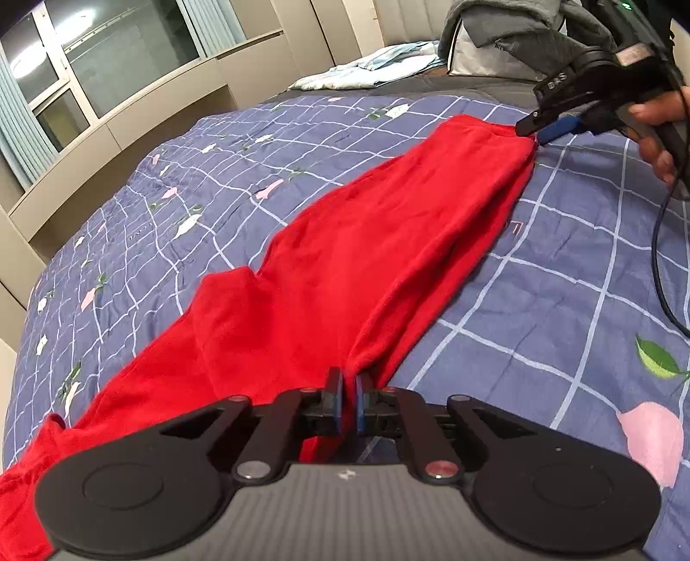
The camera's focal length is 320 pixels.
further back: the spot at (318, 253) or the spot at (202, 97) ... The spot at (202, 97).
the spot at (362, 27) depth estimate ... 1564 mm.
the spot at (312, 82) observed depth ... 963 mm.
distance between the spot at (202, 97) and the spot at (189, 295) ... 1578 mm.
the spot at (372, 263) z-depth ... 193 mm.
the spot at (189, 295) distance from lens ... 290 mm.
